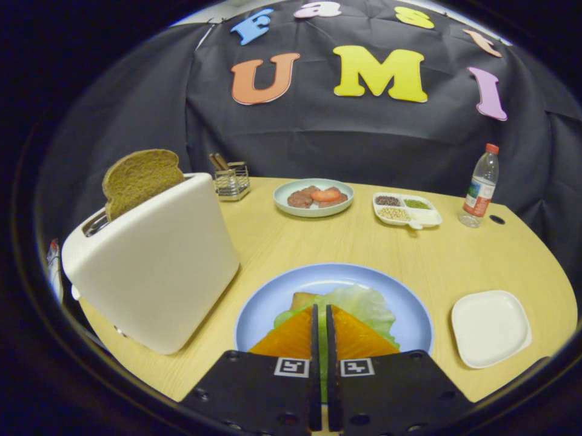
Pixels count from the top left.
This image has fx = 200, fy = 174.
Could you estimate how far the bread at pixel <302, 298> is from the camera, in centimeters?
19.0 centimeters
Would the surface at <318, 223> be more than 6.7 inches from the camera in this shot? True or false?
true
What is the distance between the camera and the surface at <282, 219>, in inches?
16.9 inches
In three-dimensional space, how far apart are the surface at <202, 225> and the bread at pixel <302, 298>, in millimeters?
140 millimeters
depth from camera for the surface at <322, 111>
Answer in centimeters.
62.5 centimeters
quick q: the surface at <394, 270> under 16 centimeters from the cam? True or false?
false
